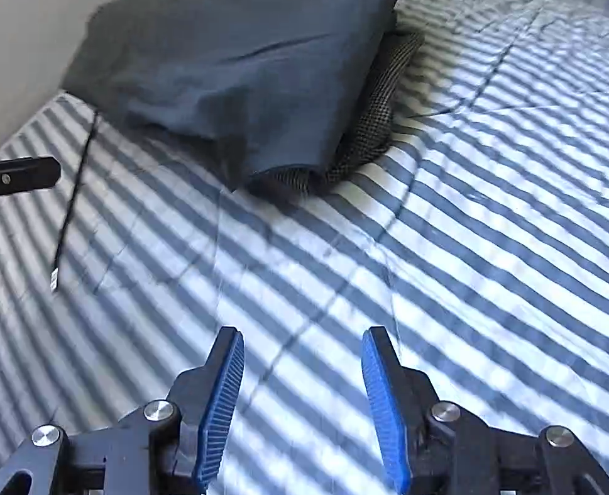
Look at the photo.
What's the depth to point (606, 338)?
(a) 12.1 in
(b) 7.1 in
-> b
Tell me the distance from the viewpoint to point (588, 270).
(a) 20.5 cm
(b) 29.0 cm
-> a
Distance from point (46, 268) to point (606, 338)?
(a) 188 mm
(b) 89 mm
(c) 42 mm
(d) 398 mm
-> d
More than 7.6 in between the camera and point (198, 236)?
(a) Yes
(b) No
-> a
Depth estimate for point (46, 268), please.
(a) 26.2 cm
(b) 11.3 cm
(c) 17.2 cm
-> a
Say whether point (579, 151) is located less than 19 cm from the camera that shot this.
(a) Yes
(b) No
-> b
